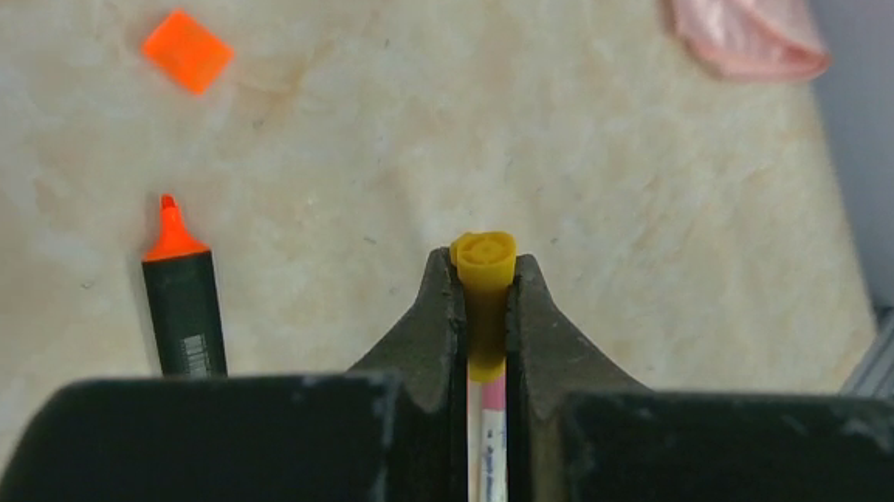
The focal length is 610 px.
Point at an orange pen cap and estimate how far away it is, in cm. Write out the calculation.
Position in the image: (177, 244)
Edge pixels: (166, 195), (176, 256)
Span in pixels = sqrt((176 - 166)^2 + (256 - 195)^2) = 62 px
Physical span ≈ 2.7 cm
Depth = focal length * physical span / span in pixels = 610 * 2.7 / 62 = 26.6 cm
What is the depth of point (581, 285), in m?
0.416
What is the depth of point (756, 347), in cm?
53.6
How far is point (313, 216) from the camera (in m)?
0.308
